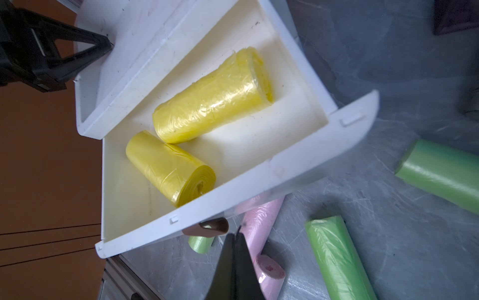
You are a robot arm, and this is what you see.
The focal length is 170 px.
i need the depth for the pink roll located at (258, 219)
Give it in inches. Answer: 10.6 inches
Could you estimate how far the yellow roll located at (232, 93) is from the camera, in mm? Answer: 136 millimeters
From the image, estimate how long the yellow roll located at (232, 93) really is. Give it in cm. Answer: 12.8 centimeters
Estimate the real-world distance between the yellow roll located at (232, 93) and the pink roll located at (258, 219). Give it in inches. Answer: 8.0 inches
